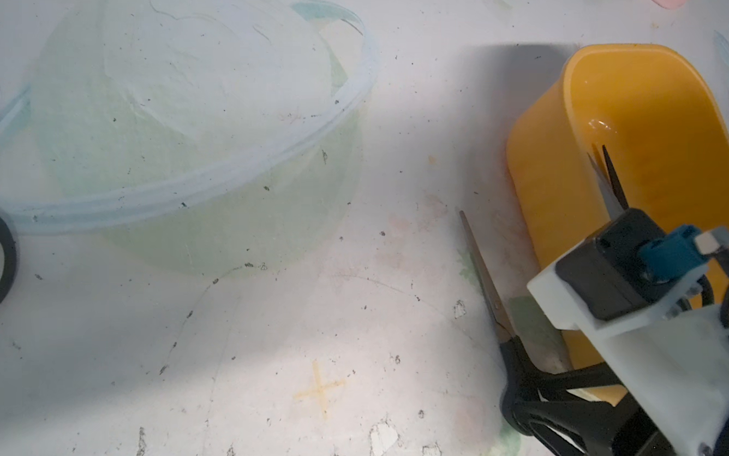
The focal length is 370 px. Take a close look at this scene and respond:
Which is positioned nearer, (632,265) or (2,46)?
(632,265)

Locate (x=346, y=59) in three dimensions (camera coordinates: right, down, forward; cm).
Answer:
(-1.6, -11.0, 28.1)

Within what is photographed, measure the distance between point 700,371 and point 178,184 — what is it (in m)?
0.256

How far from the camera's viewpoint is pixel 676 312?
15.2 centimetres

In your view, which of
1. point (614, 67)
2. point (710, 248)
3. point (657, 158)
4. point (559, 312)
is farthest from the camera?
point (657, 158)

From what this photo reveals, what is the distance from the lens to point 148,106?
0.211 m

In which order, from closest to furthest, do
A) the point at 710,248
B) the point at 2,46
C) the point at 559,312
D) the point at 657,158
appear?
the point at 710,248 < the point at 559,312 < the point at 2,46 < the point at 657,158

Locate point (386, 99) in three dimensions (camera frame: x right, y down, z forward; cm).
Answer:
(1.3, -8.5, 28.5)

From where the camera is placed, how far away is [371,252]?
243mm

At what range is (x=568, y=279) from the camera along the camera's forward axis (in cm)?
16.3

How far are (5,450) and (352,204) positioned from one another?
216 mm

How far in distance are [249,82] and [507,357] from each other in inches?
9.63

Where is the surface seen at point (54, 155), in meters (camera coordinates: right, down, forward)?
(-0.164, -0.036, 0.183)

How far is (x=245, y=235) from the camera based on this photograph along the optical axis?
0.211 meters

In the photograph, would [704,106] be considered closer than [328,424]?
No

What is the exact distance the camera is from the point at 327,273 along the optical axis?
225 mm

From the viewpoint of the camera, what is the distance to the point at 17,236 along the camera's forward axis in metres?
0.165

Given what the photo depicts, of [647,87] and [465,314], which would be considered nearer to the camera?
[465,314]

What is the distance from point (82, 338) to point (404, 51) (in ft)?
0.924

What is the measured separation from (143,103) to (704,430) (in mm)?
304

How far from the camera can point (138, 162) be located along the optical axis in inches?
7.85

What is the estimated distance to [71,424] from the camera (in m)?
0.150

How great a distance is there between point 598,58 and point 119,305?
0.341 m
